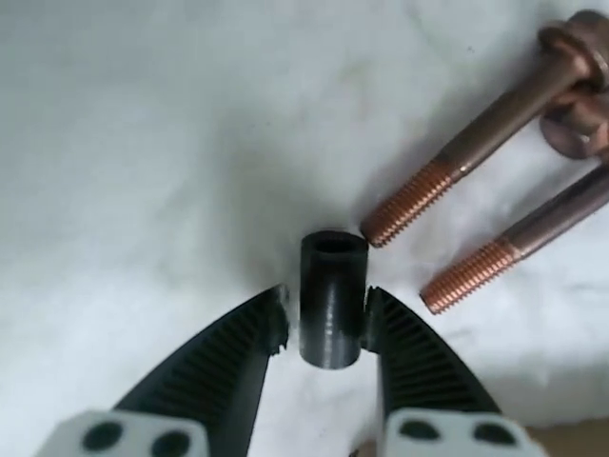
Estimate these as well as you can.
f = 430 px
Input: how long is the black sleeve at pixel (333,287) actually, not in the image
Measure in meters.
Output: 0.04 m.
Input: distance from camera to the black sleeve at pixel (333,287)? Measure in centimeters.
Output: 11 cm.
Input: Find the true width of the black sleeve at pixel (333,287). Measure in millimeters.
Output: 17 mm.
